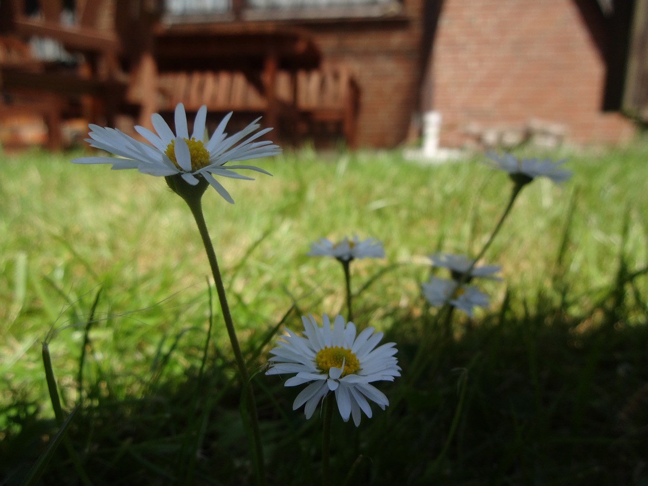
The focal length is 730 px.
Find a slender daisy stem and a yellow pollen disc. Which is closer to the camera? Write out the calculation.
Slender daisy stem: pixel (494, 231), depth: about 17.3 cm
Yellow pollen disc: pixel (337, 360), depth: about 13.2 cm
Compare the depths: 13.2 < 17.3
Closer: yellow pollen disc
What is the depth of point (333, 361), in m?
0.131
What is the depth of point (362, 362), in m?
0.136
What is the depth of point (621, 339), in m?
0.216
